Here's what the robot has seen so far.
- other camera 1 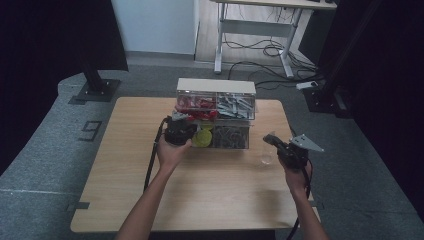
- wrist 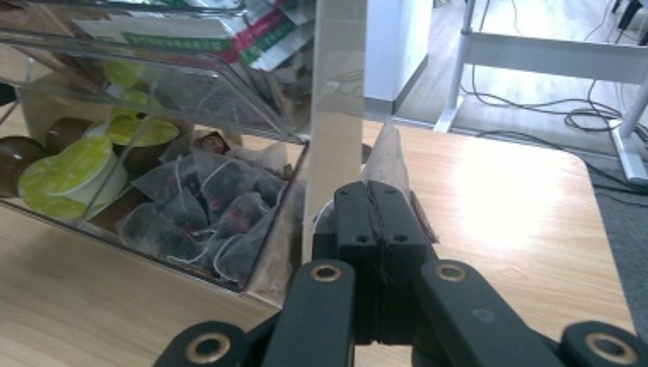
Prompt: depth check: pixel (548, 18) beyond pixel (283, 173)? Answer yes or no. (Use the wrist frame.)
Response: yes

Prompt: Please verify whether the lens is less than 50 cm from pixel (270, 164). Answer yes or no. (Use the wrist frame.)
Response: yes

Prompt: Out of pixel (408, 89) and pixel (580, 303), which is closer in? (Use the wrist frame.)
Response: pixel (580, 303)

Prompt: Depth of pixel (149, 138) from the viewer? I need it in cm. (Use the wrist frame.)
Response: approx. 28.5 cm

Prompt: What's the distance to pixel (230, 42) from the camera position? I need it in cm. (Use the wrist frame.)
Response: approx. 16.1 cm

